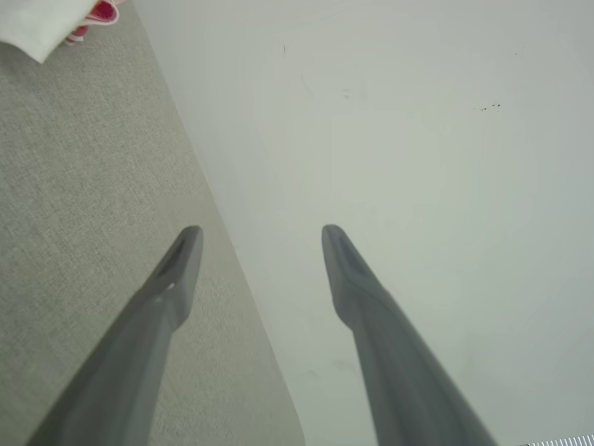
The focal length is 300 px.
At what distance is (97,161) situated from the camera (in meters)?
0.202

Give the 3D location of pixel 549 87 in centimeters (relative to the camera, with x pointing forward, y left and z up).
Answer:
(58.1, -47.7, 25.7)

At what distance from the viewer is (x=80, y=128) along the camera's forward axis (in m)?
0.194

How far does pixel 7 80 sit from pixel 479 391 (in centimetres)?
124.2

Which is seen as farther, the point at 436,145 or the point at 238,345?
the point at 436,145

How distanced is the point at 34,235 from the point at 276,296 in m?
0.671

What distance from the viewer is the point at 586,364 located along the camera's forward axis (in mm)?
897

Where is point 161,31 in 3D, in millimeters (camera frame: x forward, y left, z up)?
(515, 244, 347)

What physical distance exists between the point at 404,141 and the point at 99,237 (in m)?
0.577

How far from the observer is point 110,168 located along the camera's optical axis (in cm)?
21.4

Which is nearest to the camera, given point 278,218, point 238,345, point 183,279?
point 183,279

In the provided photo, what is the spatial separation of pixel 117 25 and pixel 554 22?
2.303ft

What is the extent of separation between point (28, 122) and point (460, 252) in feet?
2.632

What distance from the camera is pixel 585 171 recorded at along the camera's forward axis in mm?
658

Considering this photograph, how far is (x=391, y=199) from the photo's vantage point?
2.213ft

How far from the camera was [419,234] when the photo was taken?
28.23 inches

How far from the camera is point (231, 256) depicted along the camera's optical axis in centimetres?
42.1

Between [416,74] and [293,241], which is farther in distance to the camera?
[293,241]

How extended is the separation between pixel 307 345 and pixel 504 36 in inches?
32.48

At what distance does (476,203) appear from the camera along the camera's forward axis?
0.686 m

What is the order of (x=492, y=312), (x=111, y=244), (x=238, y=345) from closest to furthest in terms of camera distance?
(x=111, y=244)
(x=238, y=345)
(x=492, y=312)

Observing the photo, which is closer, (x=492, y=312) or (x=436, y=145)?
(x=436, y=145)

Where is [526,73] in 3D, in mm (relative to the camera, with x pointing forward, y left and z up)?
(569, -426, 277)
